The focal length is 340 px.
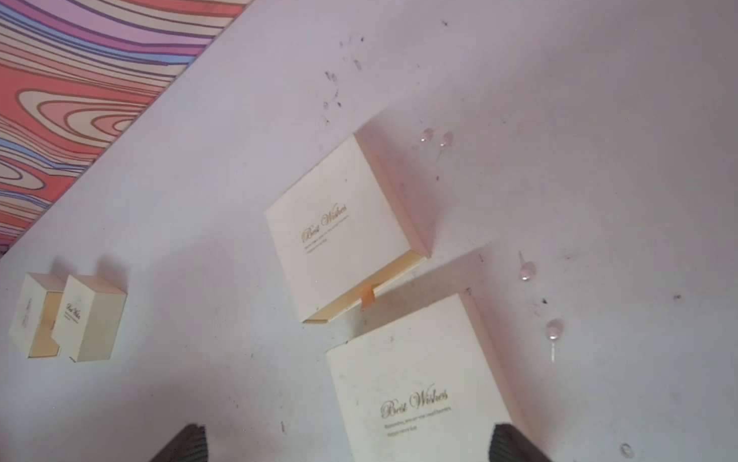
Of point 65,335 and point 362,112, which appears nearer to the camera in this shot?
point 362,112

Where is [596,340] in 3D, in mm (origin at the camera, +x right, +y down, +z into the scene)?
(120, 55, 185)

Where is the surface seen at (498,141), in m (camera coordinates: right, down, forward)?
(0.085, -0.055, 0.234)

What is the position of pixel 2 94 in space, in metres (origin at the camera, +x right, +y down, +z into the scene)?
(-0.474, -0.165, 0.416)

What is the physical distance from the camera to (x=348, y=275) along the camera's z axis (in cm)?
22.2

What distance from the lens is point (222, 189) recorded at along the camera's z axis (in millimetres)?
357

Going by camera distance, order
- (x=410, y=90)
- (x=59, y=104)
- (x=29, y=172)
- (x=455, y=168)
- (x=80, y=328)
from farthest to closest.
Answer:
1. (x=29, y=172)
2. (x=59, y=104)
3. (x=80, y=328)
4. (x=410, y=90)
5. (x=455, y=168)

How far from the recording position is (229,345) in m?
0.303

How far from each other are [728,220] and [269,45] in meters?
0.391

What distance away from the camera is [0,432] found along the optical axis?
480mm

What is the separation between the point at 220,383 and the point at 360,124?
0.251 metres

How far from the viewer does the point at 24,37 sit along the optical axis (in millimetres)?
372

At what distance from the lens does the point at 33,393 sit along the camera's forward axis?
1.496 ft

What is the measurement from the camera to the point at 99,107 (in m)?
0.464

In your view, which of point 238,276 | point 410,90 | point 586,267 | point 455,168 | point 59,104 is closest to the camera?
point 586,267

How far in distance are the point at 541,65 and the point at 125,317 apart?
1.572ft

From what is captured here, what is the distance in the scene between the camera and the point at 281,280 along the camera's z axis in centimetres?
29.3

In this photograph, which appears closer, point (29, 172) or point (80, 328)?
point (80, 328)

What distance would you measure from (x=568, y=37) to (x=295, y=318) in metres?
0.265

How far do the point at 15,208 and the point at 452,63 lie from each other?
0.766m

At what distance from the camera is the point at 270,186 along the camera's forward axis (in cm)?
32.4

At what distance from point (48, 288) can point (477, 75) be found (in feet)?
1.899

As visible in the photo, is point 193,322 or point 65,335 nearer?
point 193,322
